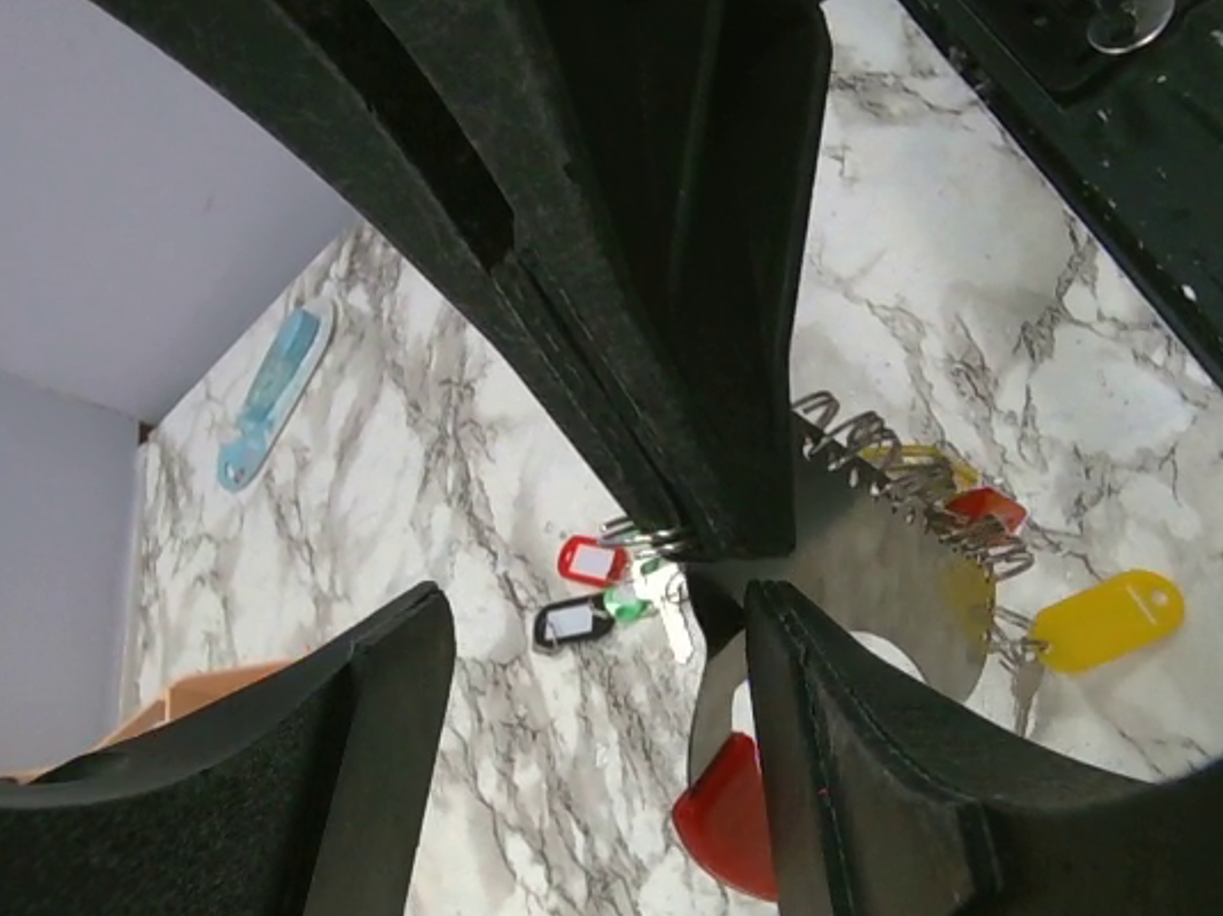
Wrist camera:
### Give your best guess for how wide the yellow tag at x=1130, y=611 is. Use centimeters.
About 2.2 centimeters.

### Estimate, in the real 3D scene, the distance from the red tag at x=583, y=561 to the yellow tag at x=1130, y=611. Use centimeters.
About 23.7 centimeters.

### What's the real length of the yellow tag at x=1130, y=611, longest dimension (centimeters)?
About 4.3 centimeters.

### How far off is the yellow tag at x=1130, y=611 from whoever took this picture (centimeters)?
About 28.1 centimeters.

